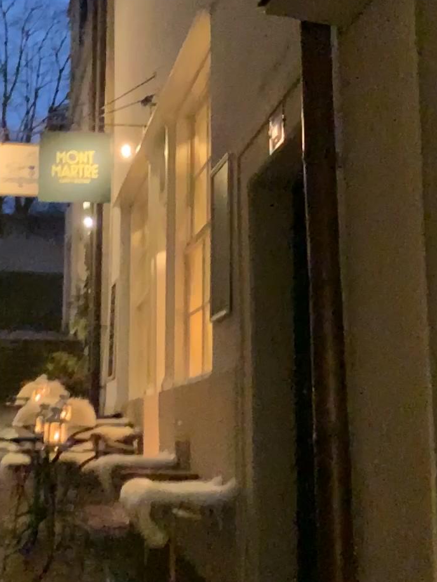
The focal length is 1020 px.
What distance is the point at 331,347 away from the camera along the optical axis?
3.00 meters

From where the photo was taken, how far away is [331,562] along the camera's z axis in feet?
9.50

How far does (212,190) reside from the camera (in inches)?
196

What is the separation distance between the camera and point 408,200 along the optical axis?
2.62 m

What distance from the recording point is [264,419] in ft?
14.7

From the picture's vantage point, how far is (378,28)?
2831 mm

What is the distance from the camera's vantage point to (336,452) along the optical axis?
9.64ft

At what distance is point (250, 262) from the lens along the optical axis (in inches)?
181
